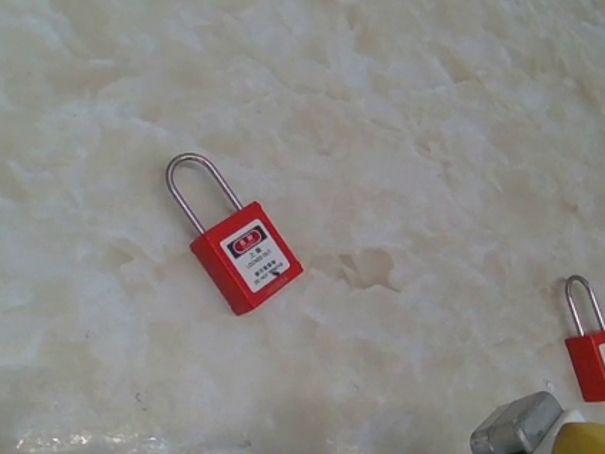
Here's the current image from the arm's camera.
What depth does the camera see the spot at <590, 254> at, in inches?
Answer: 17.9
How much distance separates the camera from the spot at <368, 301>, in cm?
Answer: 33.3
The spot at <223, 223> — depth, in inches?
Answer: 11.0
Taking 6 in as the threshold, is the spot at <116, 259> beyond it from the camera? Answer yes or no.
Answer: Yes.
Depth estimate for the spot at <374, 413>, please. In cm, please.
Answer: 31.1
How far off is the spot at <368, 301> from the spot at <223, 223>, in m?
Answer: 0.106
